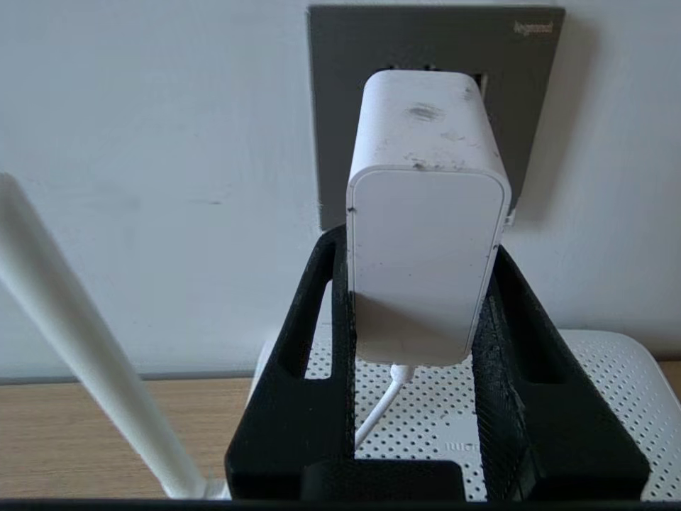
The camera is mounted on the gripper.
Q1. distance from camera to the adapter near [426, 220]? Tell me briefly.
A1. About 0.088 metres.

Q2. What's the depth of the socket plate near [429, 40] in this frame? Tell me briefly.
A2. It's 0.167 metres away.

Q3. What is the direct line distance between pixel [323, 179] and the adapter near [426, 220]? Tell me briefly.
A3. ~0.122 metres

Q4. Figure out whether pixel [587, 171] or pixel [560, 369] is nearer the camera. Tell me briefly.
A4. Pixel [560, 369], I think.

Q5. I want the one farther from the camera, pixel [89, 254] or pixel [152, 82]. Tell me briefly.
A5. Pixel [89, 254], by depth.

